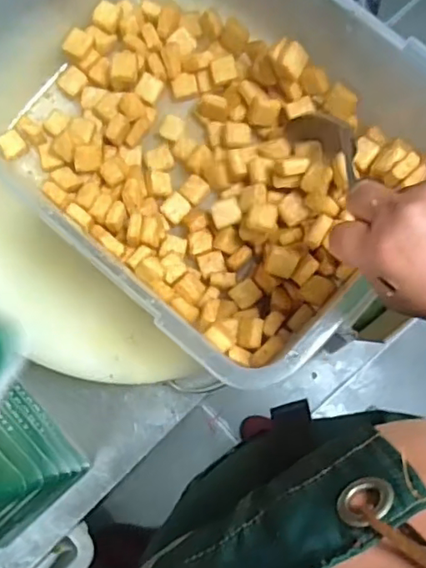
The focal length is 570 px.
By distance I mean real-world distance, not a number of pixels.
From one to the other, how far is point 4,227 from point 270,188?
27.6 centimetres

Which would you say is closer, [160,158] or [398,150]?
[398,150]

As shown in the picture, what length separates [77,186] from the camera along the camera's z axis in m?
0.557

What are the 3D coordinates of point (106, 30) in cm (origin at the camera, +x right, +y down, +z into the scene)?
(-10.8, -25.4, 59.9)

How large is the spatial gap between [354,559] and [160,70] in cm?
51.1

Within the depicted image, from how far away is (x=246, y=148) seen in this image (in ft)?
1.845

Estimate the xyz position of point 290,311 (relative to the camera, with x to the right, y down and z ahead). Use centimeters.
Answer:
(6.8, 2.5, 50.2)

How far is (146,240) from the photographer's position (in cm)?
52.6

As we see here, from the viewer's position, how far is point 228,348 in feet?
1.599

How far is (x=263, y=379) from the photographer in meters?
0.413

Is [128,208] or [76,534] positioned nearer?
[128,208]

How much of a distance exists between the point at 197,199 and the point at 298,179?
0.108 m

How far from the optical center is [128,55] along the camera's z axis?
58.2cm

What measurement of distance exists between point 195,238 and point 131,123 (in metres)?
0.130

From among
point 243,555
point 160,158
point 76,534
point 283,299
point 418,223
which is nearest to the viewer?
point 243,555

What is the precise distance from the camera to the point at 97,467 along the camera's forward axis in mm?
580

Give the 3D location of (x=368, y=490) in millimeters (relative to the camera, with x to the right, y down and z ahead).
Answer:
(62, 82, 218)

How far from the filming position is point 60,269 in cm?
59.5

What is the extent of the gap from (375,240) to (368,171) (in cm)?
21.9

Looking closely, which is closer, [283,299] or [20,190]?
[283,299]

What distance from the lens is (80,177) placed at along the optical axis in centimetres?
56.9

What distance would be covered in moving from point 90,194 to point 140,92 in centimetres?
12.0

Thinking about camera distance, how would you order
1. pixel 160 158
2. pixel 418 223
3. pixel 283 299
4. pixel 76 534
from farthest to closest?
pixel 76 534 > pixel 160 158 > pixel 283 299 > pixel 418 223
